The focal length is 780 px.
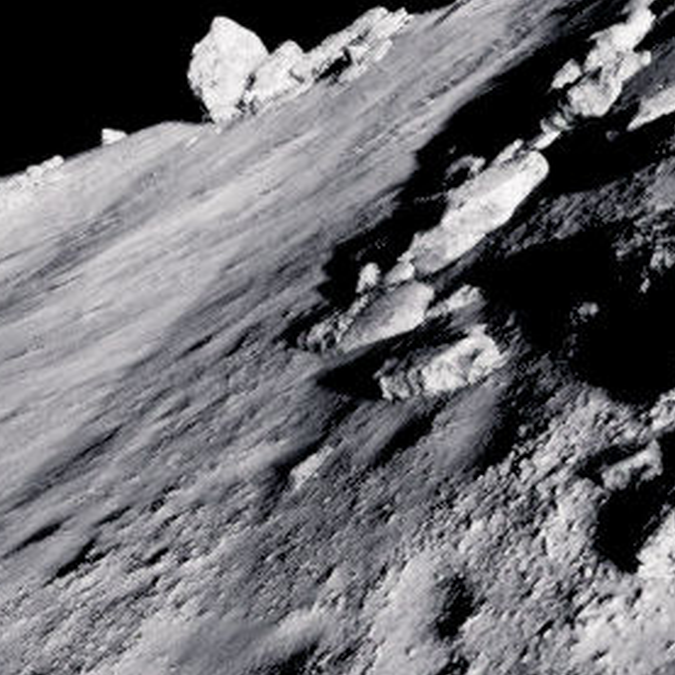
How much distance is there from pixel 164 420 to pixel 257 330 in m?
2.02

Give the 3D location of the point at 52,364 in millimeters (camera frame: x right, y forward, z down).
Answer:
(-4909, 13871, 558)

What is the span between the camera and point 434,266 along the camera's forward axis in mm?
9091

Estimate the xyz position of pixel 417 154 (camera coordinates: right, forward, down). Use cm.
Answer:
(157, 1551, -334)

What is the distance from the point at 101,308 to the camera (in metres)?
16.4

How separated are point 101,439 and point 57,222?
797 inches

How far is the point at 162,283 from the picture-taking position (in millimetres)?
16174

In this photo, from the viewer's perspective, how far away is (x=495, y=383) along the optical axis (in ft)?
20.4

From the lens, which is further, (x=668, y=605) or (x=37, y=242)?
(x=37, y=242)

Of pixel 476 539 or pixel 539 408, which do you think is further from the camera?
pixel 539 408

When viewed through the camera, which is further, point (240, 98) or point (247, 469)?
point (240, 98)

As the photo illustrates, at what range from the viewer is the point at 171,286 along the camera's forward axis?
51.6 ft

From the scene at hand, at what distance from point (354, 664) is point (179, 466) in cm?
401

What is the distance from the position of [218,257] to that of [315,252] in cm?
378

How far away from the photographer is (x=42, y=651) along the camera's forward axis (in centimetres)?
603

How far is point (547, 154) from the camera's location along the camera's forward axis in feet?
33.6

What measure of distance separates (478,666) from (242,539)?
2.81m

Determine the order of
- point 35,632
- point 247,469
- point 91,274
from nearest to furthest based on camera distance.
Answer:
point 35,632 < point 247,469 < point 91,274

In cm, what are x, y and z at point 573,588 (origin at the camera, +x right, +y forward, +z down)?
(134, 416, 142)

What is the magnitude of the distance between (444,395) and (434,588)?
2196 millimetres

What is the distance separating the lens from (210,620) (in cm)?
559

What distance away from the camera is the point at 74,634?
239 inches

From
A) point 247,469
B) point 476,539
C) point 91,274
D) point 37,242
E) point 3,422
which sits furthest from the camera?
point 37,242
